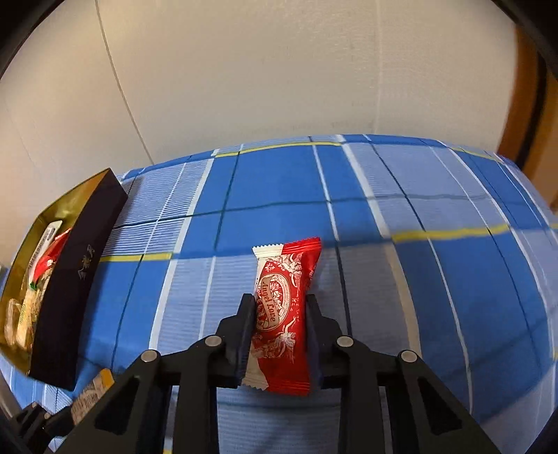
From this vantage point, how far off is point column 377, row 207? Roughly 16.9 centimeters from the viewpoint.
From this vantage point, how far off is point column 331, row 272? Roughly 14.0 centimeters from the viewpoint.
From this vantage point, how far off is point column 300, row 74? Roughly 22.6 centimeters from the viewpoint.
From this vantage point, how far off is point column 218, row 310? Roughly 13.4 centimeters from the viewpoint.
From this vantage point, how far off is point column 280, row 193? Roughly 19.8 centimeters from the viewpoint.
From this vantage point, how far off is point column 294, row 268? Roughly 12.2 centimeters from the viewpoint.
